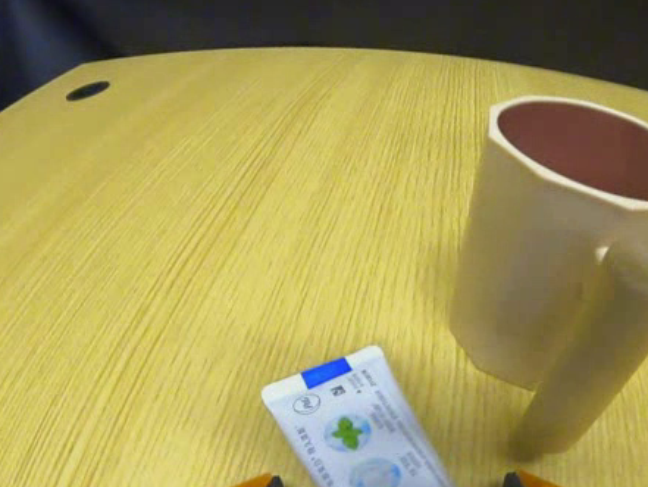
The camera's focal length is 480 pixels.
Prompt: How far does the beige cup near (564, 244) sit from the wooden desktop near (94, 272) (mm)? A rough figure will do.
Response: about 211mm

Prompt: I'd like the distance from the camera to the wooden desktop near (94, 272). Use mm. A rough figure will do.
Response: about 220mm

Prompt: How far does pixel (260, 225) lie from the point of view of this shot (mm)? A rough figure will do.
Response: about 238mm

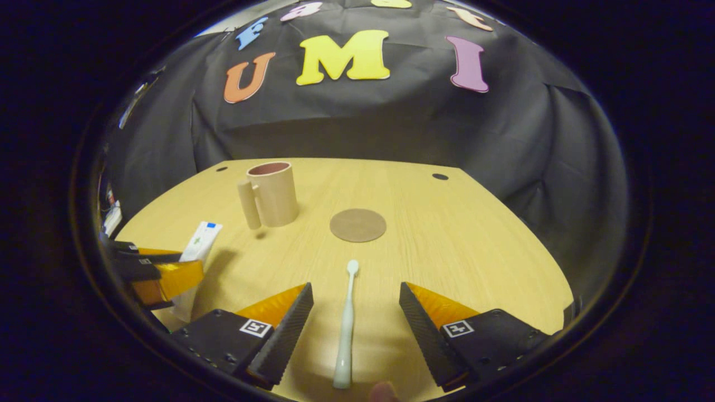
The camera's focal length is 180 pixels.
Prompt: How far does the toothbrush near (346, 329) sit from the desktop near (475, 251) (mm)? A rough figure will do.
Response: about 217mm

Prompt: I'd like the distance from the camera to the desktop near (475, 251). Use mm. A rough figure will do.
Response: about 223mm

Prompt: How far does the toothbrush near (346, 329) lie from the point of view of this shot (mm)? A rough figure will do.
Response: about 123mm

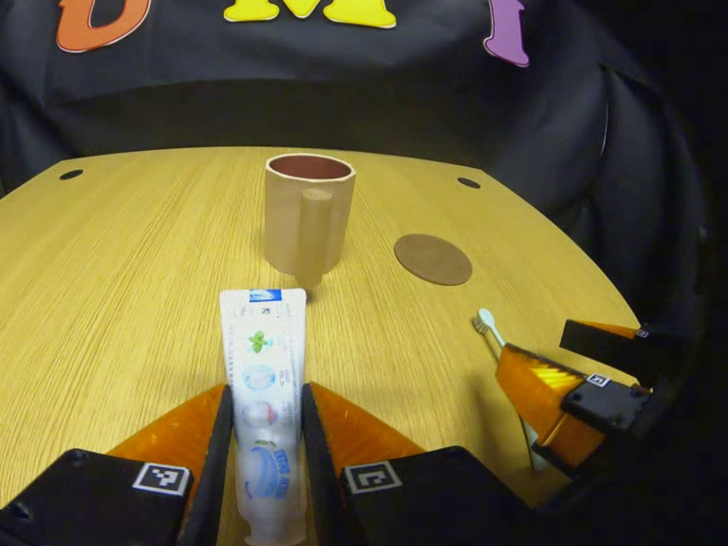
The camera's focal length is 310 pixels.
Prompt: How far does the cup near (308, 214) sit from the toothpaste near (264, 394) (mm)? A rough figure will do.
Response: about 121mm

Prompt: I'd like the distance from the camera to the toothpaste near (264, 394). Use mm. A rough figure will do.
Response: about 127mm

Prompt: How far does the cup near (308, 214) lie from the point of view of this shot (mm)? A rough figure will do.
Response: about 182mm

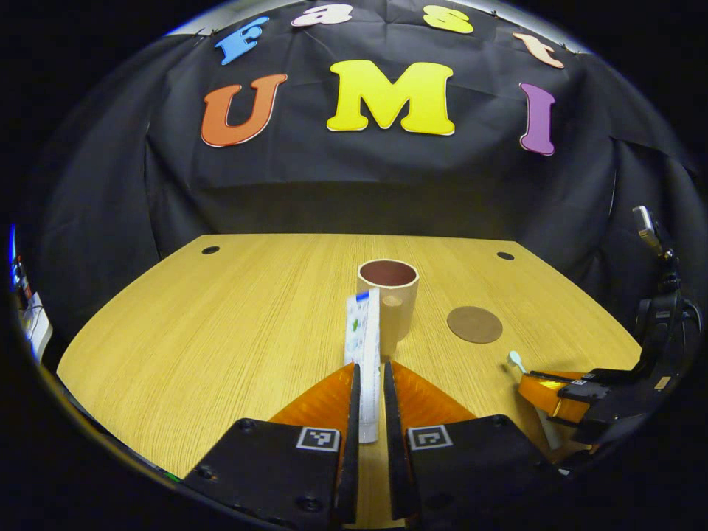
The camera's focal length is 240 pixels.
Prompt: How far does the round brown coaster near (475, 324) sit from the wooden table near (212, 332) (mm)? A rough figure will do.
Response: about 372mm

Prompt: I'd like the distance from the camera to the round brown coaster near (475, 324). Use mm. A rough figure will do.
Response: about 297mm

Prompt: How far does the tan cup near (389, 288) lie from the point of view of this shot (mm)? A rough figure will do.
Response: about 227mm

